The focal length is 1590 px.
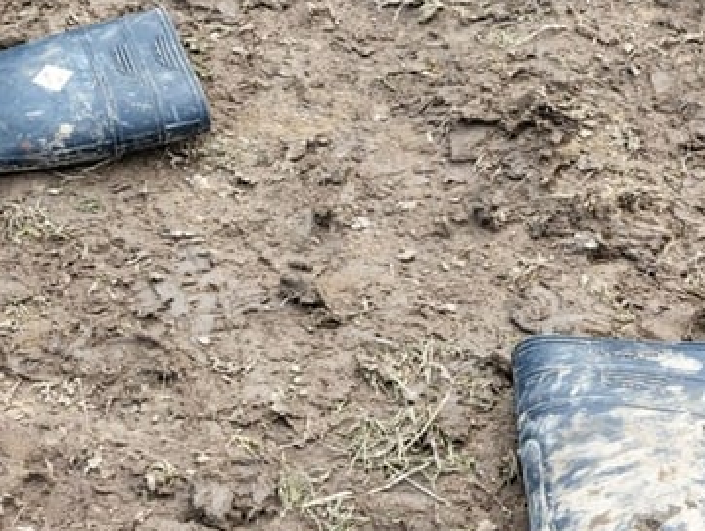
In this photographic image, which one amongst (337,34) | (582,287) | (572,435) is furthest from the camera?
(337,34)

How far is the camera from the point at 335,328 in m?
2.64

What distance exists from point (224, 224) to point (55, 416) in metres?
0.55

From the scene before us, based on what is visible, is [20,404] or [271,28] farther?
[271,28]

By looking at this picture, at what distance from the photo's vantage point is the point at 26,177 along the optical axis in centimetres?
294

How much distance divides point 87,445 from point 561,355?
28.6 inches

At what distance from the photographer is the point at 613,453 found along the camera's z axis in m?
2.23

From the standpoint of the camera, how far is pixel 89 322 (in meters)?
2.65

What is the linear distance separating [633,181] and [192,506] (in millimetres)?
1071

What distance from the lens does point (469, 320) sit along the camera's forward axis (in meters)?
2.65

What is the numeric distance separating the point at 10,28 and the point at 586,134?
3.89 feet

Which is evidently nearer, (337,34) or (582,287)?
(582,287)

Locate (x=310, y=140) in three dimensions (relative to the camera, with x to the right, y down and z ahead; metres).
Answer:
(-0.08, -0.24, 3.03)

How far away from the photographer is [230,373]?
2.55m

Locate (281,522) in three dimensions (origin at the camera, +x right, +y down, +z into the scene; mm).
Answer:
(-104, 375, 2316)

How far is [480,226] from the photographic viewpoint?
2.83m

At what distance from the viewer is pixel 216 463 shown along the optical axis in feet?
7.84

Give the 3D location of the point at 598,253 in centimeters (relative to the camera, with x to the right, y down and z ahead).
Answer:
(42, -2, 276)

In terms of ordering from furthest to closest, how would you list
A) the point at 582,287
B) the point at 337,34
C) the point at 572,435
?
the point at 337,34 > the point at 582,287 > the point at 572,435

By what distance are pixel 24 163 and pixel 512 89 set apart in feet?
3.09

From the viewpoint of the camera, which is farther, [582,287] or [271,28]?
[271,28]

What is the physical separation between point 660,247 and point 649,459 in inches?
25.2

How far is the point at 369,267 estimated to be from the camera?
108 inches
